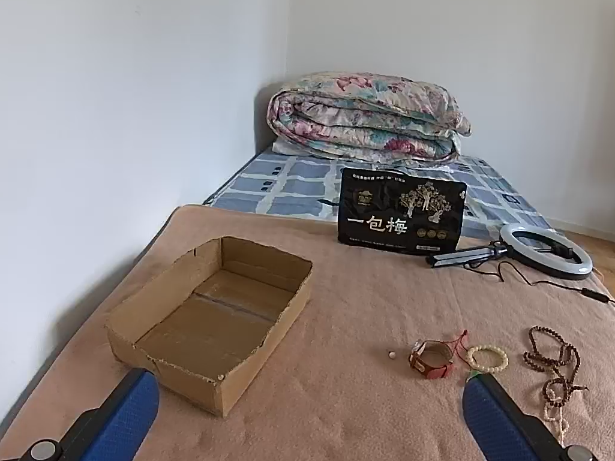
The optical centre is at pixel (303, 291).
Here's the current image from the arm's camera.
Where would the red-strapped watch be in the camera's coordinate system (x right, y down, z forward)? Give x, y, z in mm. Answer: (166, 119, 458)
